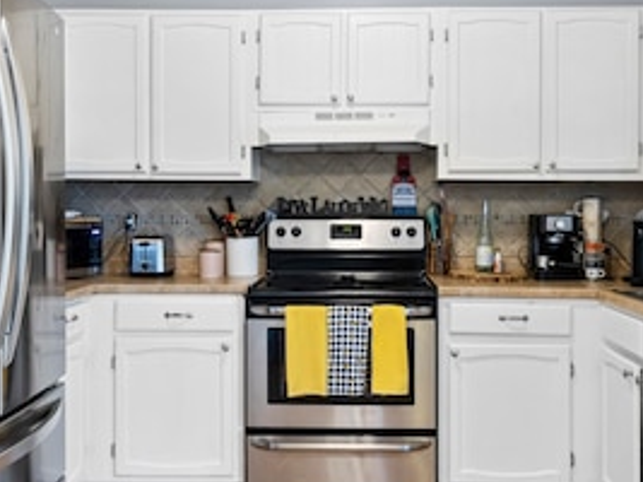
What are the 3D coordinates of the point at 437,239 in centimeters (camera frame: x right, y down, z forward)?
(56, -1, 379)

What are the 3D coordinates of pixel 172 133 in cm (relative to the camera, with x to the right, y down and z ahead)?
(-69, -50, 364)

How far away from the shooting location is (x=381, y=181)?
3.88 metres

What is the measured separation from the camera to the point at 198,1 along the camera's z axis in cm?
394

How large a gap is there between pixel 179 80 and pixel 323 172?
82cm

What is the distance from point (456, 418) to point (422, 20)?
176cm

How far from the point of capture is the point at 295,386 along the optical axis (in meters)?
3.18

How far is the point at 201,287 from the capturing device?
10.9 ft

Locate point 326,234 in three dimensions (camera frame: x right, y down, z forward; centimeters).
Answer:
(2, -3, 365)

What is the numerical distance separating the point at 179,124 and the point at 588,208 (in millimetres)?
1911

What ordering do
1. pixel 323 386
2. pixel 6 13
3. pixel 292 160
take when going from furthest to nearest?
pixel 292 160 → pixel 323 386 → pixel 6 13

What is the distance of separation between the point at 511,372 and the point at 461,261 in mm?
781

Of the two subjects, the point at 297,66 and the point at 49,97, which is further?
the point at 297,66

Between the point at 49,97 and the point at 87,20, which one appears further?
the point at 87,20

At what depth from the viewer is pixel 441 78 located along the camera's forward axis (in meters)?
3.55

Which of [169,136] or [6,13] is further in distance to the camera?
[169,136]

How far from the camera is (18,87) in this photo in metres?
1.89

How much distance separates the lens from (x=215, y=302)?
10.8ft

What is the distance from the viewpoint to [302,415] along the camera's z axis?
322cm

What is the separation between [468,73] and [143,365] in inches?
75.2

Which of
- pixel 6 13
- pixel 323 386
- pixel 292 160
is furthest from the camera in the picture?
pixel 292 160

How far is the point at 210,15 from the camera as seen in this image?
11.8 ft

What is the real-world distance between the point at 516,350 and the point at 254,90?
1.64 meters
